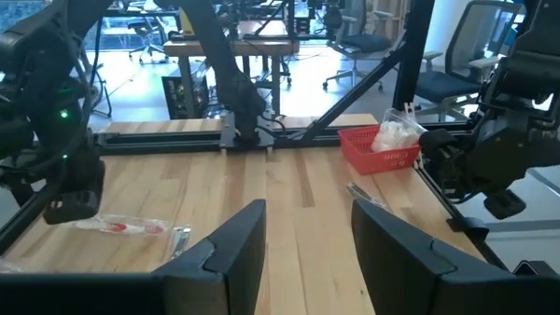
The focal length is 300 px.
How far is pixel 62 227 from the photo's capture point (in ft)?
1.66

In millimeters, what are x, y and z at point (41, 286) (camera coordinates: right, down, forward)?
(-27, 15, 34)

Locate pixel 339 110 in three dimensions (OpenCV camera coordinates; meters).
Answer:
(0.136, -0.108, 0.691)

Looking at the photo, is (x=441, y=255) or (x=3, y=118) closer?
(x=441, y=255)

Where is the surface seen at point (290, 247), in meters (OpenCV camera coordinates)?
(0.017, 0.139, 0.464)

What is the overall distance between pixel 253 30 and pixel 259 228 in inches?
83.25

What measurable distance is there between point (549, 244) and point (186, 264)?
210.0cm

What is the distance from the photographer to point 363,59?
339.0 centimetres

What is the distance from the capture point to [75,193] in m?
0.41

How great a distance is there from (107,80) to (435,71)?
3590 mm

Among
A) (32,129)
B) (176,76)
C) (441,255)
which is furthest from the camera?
(176,76)

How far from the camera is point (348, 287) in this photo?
15.82 inches

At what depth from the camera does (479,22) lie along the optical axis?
2441 mm

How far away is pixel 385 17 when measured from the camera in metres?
3.53

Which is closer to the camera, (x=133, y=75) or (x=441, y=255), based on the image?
(x=441, y=255)

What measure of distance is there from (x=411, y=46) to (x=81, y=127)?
604 millimetres

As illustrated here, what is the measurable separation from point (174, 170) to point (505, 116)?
23.03 inches

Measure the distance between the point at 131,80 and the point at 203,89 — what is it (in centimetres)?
188.5

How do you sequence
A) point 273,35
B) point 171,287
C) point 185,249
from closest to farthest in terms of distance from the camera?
point 171,287, point 185,249, point 273,35

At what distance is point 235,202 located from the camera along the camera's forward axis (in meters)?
0.56

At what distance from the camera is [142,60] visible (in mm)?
4224

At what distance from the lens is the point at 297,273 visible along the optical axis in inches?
16.65

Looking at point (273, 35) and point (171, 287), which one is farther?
point (273, 35)
